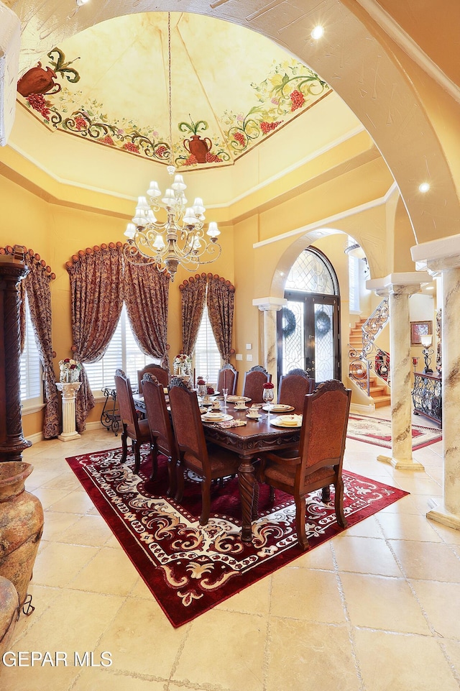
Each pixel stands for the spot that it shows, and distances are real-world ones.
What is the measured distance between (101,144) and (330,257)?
205 inches

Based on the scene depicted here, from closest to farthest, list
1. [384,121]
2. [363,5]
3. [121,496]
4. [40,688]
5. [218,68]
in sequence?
[40,688] → [363,5] → [384,121] → [121,496] → [218,68]

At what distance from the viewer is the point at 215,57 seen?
14.6ft

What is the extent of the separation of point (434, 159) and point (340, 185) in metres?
2.37

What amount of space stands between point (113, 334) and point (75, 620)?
179 inches

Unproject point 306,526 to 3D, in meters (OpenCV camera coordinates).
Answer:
(0.61, 1.44, 2.57)

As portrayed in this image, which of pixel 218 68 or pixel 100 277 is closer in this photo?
pixel 218 68

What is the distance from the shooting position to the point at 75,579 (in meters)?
2.00

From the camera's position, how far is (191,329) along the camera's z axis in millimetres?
6305

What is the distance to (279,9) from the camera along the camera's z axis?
5.88 ft

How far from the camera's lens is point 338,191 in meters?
4.53

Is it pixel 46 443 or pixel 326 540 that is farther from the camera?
pixel 46 443

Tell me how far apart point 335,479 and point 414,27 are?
3.04 meters

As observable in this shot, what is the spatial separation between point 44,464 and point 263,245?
4.66 metres

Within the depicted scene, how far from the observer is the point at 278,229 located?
5.46 m

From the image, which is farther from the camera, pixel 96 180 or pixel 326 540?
pixel 96 180

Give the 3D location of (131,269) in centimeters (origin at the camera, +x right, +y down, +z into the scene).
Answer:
(-176, -135, 576)

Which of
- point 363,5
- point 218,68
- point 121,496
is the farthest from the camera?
point 218,68

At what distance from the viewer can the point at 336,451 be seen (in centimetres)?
246

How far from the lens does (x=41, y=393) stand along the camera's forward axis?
5039mm

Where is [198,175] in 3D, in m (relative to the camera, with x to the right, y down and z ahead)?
(-0.58, -3.18, 6.05)

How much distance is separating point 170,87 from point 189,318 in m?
3.63

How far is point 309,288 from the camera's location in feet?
24.5
